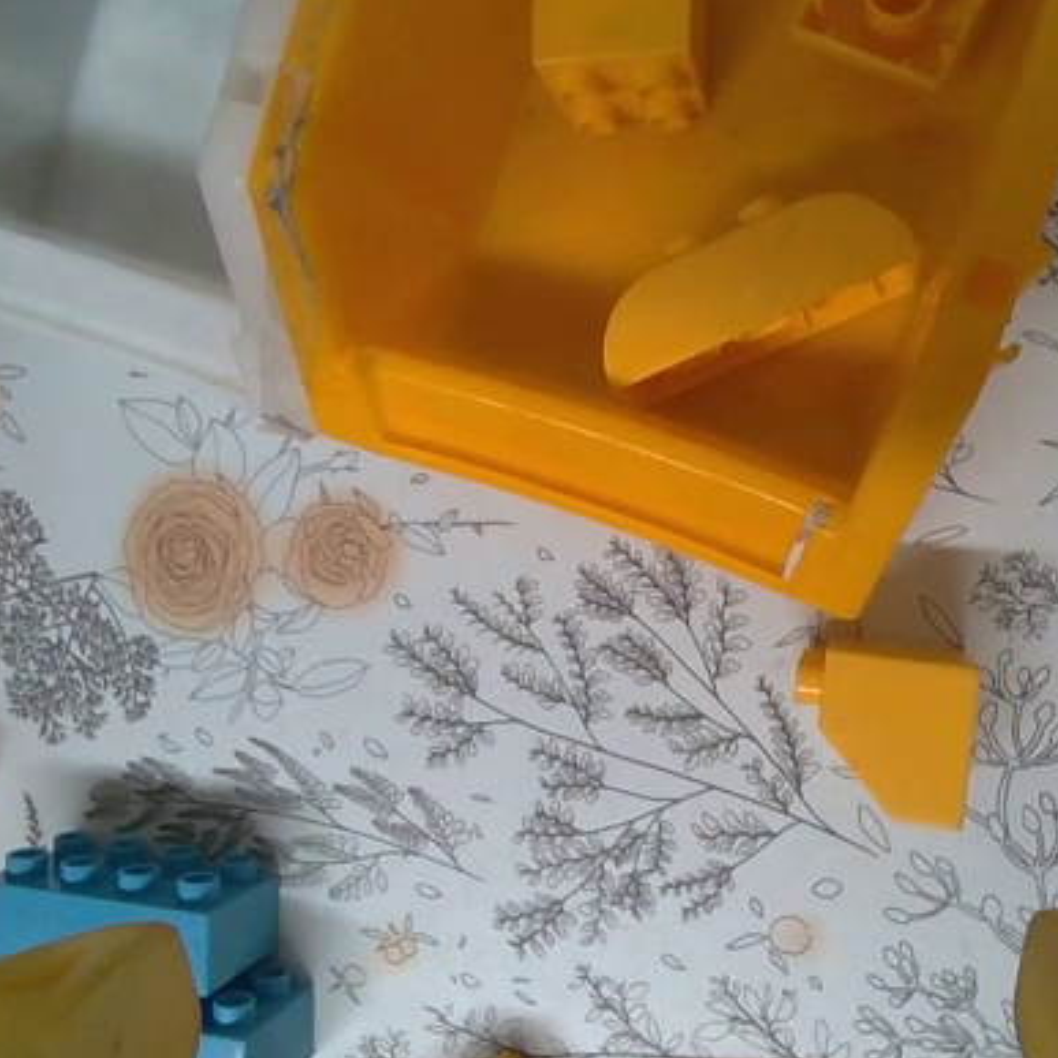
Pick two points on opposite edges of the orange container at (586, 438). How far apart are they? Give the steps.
Actual size ≈ 12.5 cm
Opposite edges: (284, 50), (1036, 273)
Apparent size = √((1036 − 284)² + (273 − 50)²) = 784 px
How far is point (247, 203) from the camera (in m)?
0.181
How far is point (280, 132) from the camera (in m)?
0.177
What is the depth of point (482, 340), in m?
0.247
